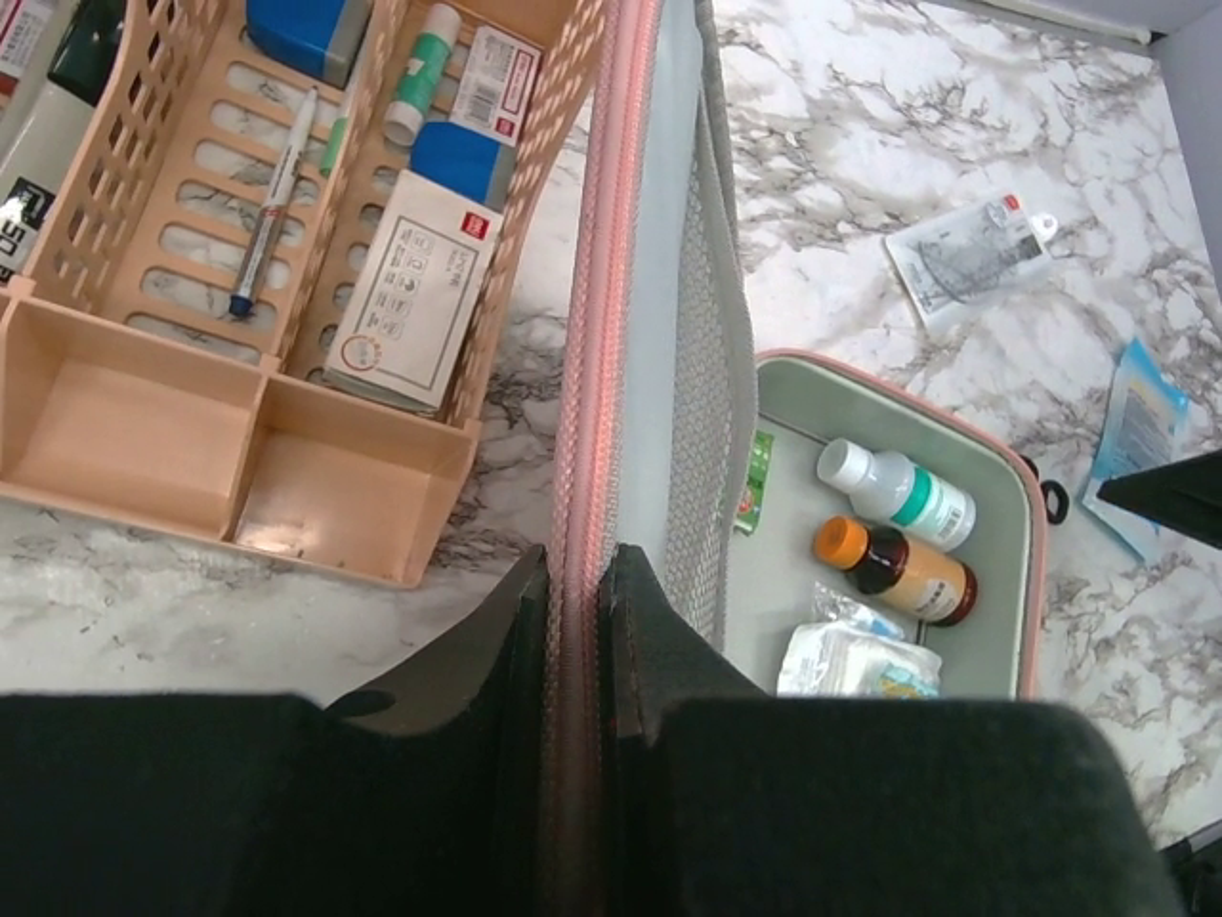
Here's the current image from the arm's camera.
Q: I'm wondering whether the white bottle near (888, 488) is less wide than 0.03 metres.
A: Nope.
Q: Please tell me how long the white bottle near (888, 488) is. (in meters) Reply in plain English.
A: About 0.101 metres, I think.
Q: I need the length of the brown bottle near (909, 574). (in meters) Reply in plain English.
A: Best guess, 0.104 metres.
Q: Determine whether the lid near (842, 543) is wider than 0.012 metres.
A: Yep.
